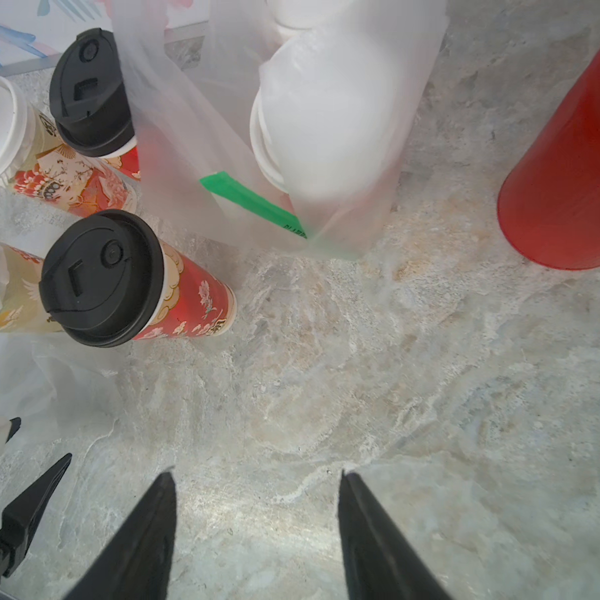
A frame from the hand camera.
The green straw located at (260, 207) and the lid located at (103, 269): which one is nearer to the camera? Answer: the green straw
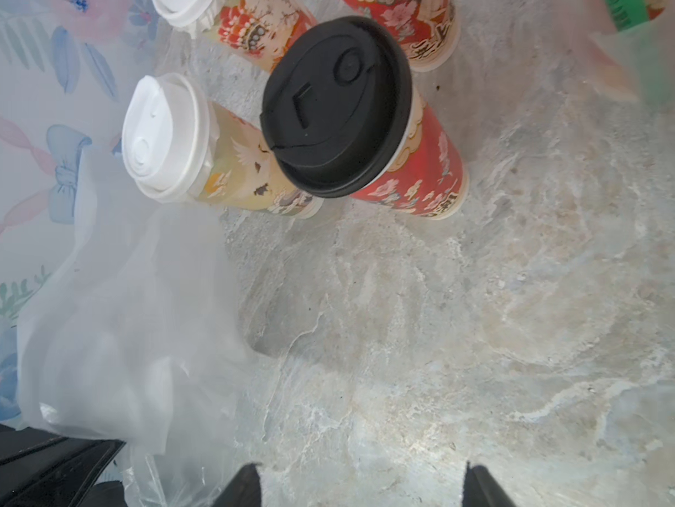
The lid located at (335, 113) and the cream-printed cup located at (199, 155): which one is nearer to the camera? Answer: the lid
